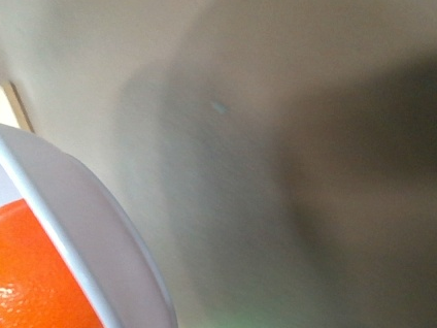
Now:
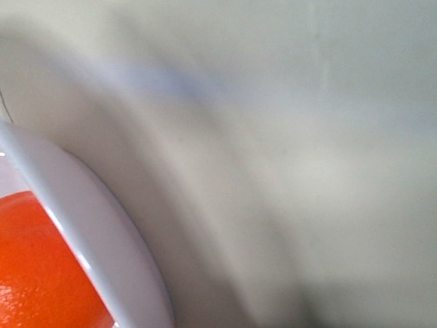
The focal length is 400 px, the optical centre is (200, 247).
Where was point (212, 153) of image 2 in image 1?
out of view
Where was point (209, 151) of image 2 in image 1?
out of view
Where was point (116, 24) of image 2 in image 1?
out of view
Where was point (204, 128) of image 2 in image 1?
out of view
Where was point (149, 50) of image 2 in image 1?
out of view
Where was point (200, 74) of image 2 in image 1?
out of view
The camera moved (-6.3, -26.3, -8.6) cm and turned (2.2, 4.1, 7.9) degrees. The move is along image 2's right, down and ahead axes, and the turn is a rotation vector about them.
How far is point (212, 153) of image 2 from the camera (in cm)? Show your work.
Same point in image 1: out of view, so can't triangulate
Estimated depth ≈ 9.5 cm
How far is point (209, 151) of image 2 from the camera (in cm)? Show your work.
Same point in image 1: out of view, so can't triangulate
Estimated depth ≈ 9.5 cm
